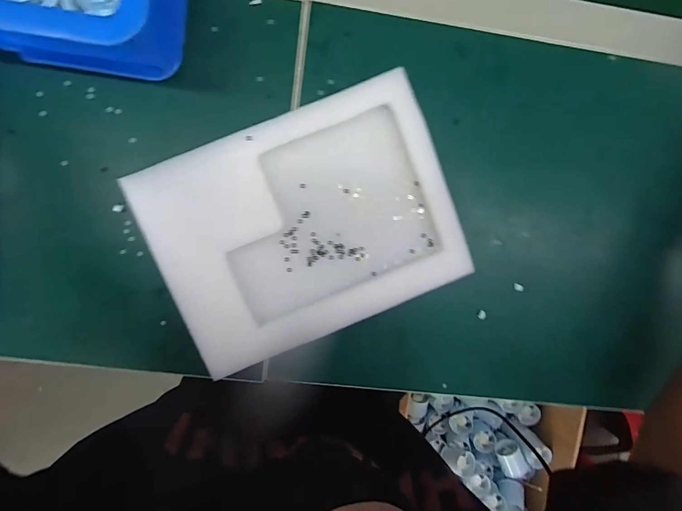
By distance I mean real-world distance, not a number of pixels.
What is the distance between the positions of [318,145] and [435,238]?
0.134 m

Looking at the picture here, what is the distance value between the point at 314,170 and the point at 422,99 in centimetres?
12.2

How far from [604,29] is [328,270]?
0.418 meters

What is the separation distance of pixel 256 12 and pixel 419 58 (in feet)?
0.489

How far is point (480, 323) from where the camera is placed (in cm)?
36.0

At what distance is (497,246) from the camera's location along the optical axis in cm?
35.3

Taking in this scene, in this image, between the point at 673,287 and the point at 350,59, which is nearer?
the point at 350,59

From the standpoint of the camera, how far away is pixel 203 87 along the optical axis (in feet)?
1.048

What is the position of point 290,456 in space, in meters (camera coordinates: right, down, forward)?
(-0.038, 0.148, 0.266)

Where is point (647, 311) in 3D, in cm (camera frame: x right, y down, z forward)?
(33.3, 6.1, 39.3)

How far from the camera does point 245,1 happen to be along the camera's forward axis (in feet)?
1.028

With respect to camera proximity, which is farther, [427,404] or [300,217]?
[427,404]

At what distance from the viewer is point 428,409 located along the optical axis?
2.814 feet

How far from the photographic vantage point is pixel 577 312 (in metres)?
0.395

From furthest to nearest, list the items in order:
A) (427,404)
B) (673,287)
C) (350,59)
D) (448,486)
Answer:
(427,404)
(673,287)
(350,59)
(448,486)

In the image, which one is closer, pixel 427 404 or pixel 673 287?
pixel 673 287

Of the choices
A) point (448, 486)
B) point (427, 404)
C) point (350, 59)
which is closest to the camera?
point (448, 486)

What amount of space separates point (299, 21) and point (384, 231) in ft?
0.659

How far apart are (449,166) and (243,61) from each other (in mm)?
212

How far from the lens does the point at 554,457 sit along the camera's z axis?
2.426ft

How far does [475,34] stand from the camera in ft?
1.062

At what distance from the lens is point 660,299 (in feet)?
1.270

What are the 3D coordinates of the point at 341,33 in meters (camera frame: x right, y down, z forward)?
(0.000, -0.199, 0.324)
